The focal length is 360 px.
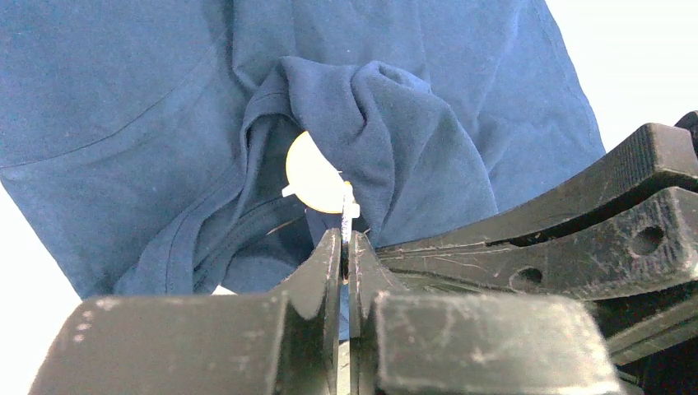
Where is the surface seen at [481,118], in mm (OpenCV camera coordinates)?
(125, -74, 332)

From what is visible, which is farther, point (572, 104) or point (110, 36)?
point (572, 104)

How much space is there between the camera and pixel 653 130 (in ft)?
0.313

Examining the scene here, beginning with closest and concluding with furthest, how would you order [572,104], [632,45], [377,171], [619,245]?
[619,245] < [377,171] < [572,104] < [632,45]

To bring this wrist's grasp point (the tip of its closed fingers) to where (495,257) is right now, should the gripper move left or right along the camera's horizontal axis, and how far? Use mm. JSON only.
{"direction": "right", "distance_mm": 54}

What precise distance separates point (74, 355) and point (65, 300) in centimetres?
22.2

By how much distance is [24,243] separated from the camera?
19.3cm

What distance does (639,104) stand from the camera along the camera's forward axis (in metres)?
0.454

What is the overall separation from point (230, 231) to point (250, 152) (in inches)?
2.03

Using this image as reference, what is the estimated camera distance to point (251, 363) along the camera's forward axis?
32 millimetres

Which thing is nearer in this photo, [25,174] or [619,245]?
[619,245]

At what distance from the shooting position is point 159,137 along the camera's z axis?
220 mm

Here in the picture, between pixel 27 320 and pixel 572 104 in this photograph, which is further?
pixel 572 104

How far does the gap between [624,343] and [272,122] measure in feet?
0.628

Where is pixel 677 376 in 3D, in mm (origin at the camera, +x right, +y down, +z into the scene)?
(93, 51, 100)

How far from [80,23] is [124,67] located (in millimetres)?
32

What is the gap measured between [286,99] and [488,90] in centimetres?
21.1

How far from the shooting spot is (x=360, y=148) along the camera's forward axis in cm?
18.5

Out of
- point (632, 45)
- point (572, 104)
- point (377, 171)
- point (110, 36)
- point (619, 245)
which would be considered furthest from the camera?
point (632, 45)

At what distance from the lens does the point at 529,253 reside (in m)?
0.113

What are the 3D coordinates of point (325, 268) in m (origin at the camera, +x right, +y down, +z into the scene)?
(-0.007, 0.020, 0.102)

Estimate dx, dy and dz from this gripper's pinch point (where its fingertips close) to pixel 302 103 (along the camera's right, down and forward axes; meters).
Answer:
(-0.022, -0.070, 0.043)

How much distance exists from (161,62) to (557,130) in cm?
37.5

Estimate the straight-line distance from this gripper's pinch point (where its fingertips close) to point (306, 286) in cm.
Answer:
6.3

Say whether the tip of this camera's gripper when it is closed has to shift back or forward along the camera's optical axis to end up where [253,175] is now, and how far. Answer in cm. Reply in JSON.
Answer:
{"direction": "forward", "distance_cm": 6.6}

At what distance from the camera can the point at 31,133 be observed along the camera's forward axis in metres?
0.192

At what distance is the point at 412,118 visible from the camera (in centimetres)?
19.5
